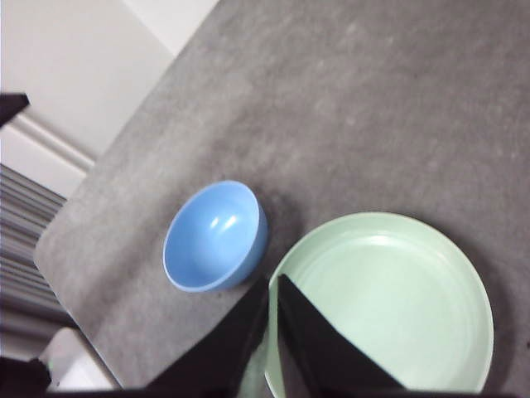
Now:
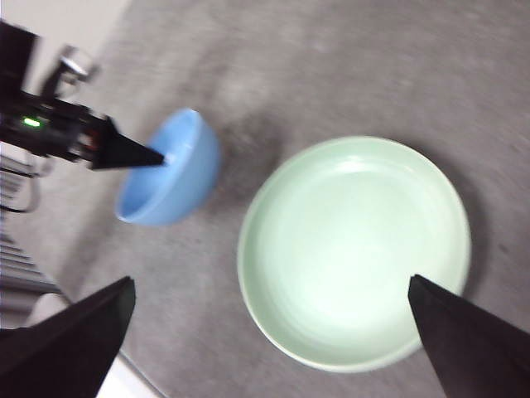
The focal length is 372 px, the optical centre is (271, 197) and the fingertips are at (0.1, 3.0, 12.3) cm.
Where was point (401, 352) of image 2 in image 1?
out of view
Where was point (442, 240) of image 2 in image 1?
[467, 328]
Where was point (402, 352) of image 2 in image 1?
out of view
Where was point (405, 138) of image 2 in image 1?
[431, 218]
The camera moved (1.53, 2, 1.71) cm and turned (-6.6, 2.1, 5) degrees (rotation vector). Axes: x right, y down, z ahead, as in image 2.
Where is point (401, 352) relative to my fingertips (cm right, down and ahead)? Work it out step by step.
Same point in image 1: out of view, so can't triangulate
Depth ~ 26.5 cm
Right of the camera ~ 9.1 cm
Down from the camera ~ 10.9 cm
From the fingertips = (right, down, depth) - fingertips = (9.1, 10.9, 26.5) - (0.1, 3.0, 12.3) = (9.0, 7.9, 14.2) cm
Is that point where the fingertips would close? no
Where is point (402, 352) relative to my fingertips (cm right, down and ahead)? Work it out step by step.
Same point in image 1: out of view, so can't triangulate
Depth ~ 26.5 cm
Right of the camera ~ 9.2 cm
Down from the camera ~ 10.9 cm
From the fingertips = (right, down, depth) - fingertips = (9.2, 10.9, 26.5) - (0.1, 3.0, 12.3) = (9.1, 7.9, 14.2) cm
Is that point where the fingertips would close? no
